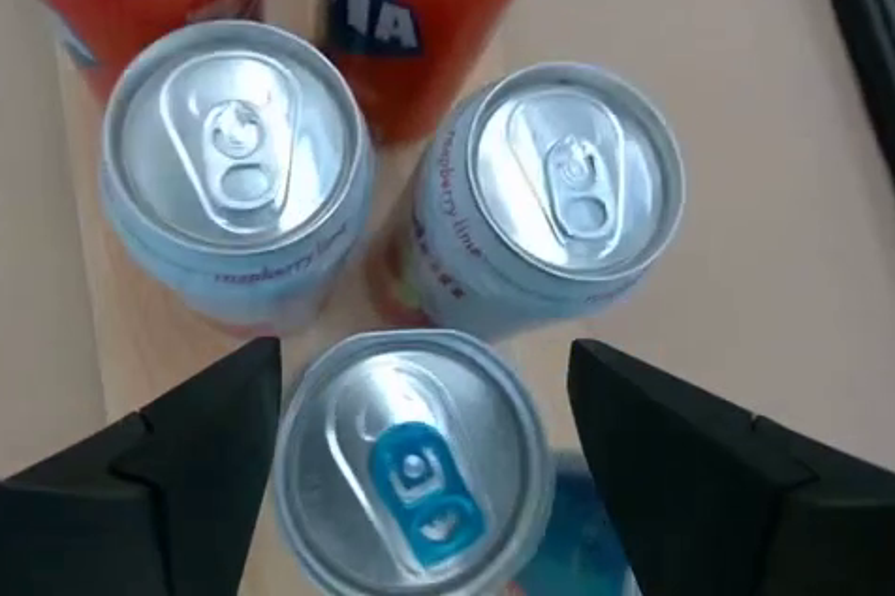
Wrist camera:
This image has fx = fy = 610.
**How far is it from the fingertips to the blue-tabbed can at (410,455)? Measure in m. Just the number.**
0.017

